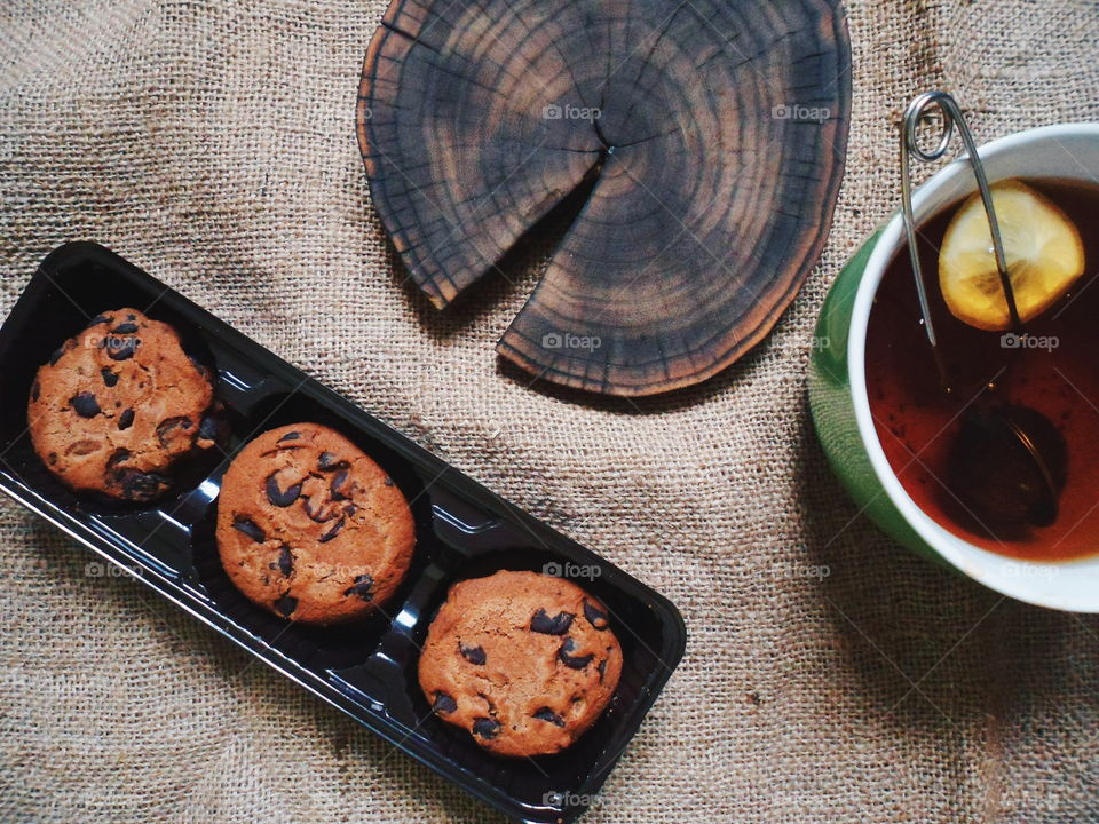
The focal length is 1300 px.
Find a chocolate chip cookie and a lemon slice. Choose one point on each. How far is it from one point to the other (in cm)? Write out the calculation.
Chocolate chip cookie: pixel (520, 662), depth ≈ 39.6 cm
Lemon slice: pixel (1024, 254), depth ≈ 33.7 cm
Offset across the image ≈ 17.6 cm
Depth offset = 39.6 − 33.7 = 5.9 cm
Total distance = √(offset across the image² + depth offset²) = √(17.6² + 5.9²) = 18.6 cm
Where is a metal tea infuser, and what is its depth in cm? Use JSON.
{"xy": [990, 428], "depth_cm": 36.4}
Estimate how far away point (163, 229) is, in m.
0.432
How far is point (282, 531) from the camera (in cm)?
40.1
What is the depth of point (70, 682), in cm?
42.8
